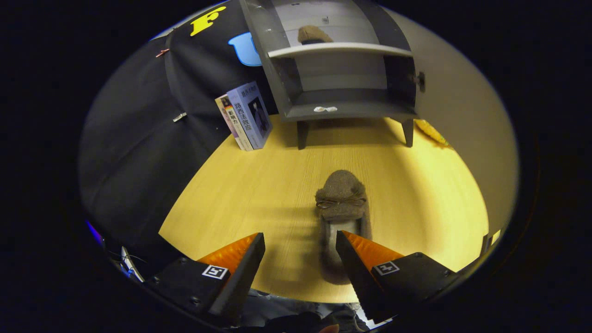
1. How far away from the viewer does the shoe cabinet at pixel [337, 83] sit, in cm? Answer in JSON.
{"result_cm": 48.2}
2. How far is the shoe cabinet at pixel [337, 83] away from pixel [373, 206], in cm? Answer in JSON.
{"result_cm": 51.7}
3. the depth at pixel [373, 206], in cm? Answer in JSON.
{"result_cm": 26.8}
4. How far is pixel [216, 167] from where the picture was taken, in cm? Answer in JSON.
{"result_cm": 48.2}
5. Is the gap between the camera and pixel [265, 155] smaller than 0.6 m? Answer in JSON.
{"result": true}
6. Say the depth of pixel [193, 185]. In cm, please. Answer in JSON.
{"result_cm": 43.4}
